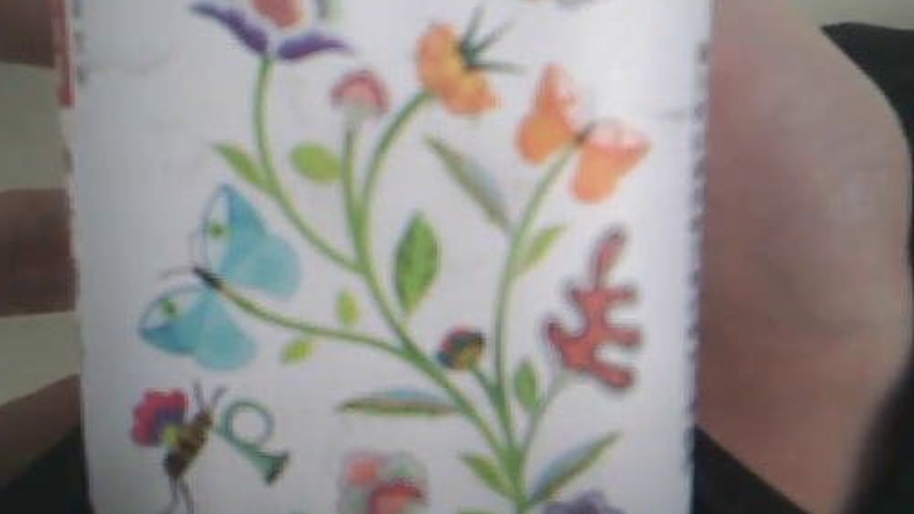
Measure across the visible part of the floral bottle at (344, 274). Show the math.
Real span ≈ 5.3 cm
Edges: (79, 274), (695, 274)
Span in the image = 695 - 79 = 616 px
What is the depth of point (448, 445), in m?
0.072
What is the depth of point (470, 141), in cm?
6.8
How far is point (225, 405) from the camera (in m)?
0.072
